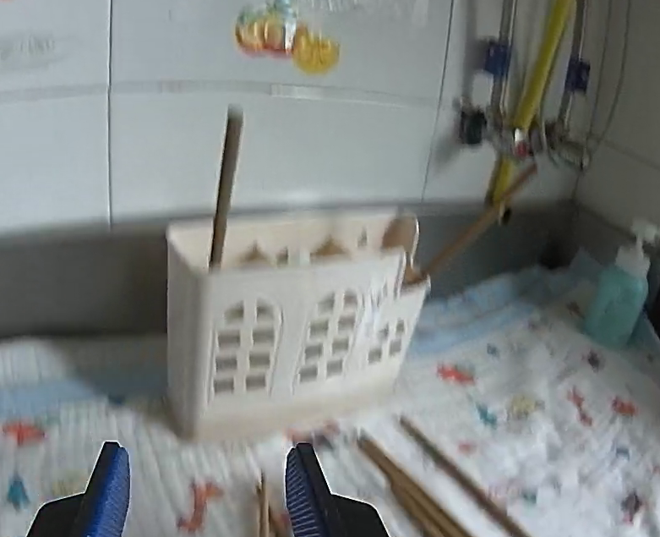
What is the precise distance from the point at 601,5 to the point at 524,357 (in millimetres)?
509

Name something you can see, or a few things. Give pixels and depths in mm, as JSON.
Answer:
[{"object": "caddy", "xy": [286, 337], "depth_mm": 330}]

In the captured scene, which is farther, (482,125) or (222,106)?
(482,125)

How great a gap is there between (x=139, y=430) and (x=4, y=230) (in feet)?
0.623

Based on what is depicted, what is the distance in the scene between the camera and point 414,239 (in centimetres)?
41.1

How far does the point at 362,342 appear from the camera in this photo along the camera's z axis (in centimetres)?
37.4

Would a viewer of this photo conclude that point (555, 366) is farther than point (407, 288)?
Yes

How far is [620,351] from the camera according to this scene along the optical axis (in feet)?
1.940

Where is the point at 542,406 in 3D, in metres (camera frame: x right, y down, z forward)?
(0.208, 0.122, 0.457)

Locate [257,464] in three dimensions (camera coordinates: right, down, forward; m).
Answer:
(-0.047, 0.134, 0.338)

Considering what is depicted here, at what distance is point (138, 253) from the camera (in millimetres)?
393

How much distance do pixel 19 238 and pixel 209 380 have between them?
186 mm

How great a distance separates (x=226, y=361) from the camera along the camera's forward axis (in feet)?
1.045

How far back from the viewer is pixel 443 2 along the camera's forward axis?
0.475 m

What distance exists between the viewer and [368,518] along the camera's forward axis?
3.54 inches

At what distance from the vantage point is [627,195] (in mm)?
660

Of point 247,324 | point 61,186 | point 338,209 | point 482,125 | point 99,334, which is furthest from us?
point 482,125

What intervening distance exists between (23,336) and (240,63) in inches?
11.23
